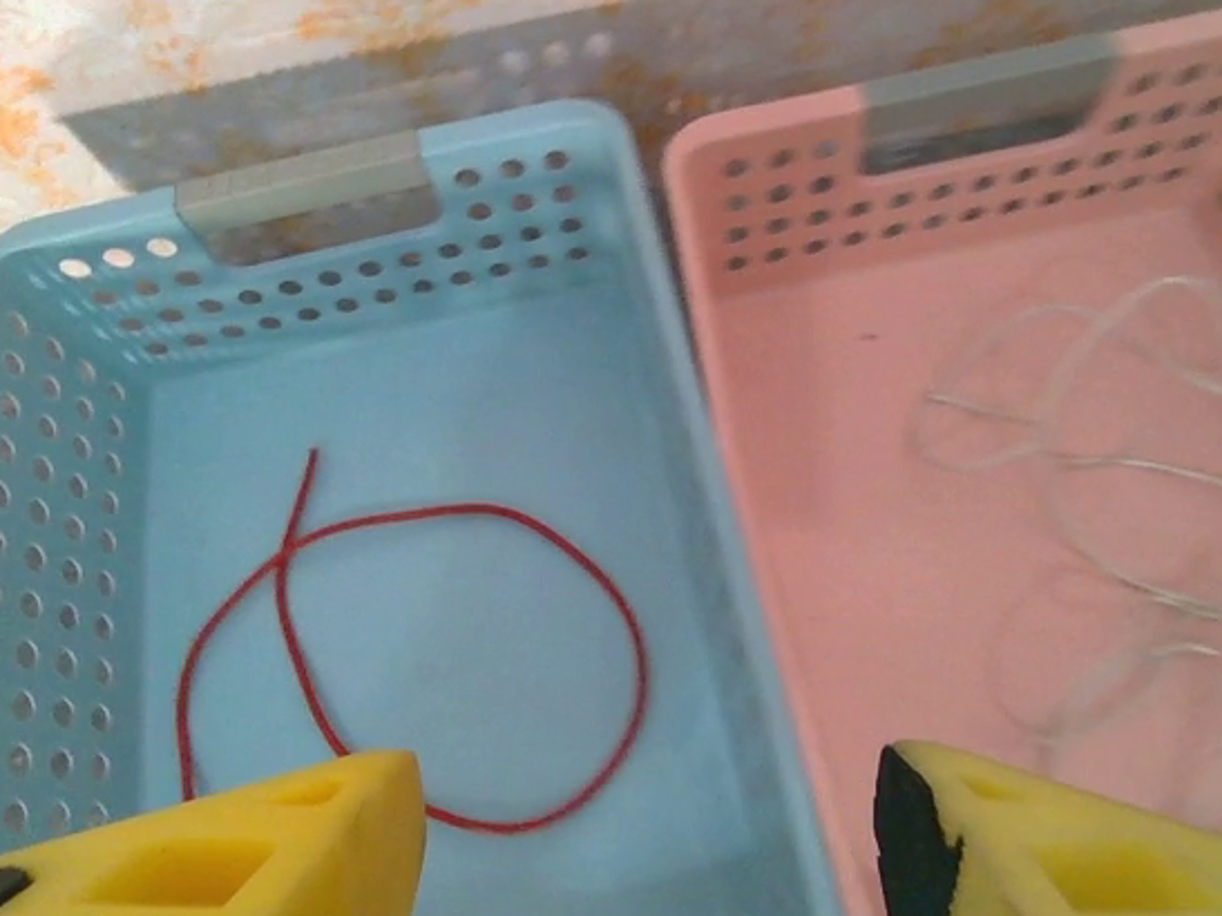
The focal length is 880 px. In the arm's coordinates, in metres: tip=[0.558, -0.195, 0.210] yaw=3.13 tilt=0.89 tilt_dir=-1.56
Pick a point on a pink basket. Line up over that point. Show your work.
Pink basket: at (816, 374)
Spot straight below the gripper: (665, 842)
Offset right in the image ≈ 0.059 m
Offset up in the image ≈ 0.157 m
Image right, in the arm's axes = (cos(yaw), sin(yaw)) = (cos(3.13), sin(3.13)) = (-1.000, 0.012)
Image up, in the arm's axes = (-sin(yaw), cos(yaw)) = (-0.012, -1.000)
Move = offset right * image right + offset up * image up = 0.059 * (-1.000, 0.012) + 0.157 * (-0.012, -1.000) = (-0.061, -0.156) m
New position = tip + move = (0.558, -0.195) + (-0.061, -0.156) = (0.497, -0.351) m
Length of the move = sqrt((-0.061)^2 + (-0.156)^2) = 0.168 m
Lined up to begin with (within 0.02 m)? 0.168 >= 0.02, so no
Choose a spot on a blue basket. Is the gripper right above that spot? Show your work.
Blue basket: at (56, 508)
Spot straight below the gripper: (665, 842)
Offset right in the image ≈ -0.189 m
Offset up in the image ≈ 0.097 m
Image right, in the arm's axes = (cos(yaw), sin(yaw)) = (cos(3.13), sin(3.13)) = (-1.000, 0.012)
Image up, in the arm's axes = (-sin(yaw), cos(yaw)) = (-0.012, -1.000)
Move = offset right * image right + offset up * image up = -0.189 * (-1.000, 0.012) + 0.097 * (-0.012, -1.000) = (0.188, -0.099) m
New position = tip + move = (0.558, -0.195) + (0.188, -0.099) = (0.746, -0.294) m
Length of the move = sqrt(0.188^2 + (-0.099)^2) = 0.212 m
Lined up (within 0.02 m)? 0.212 >= 0.02, so no
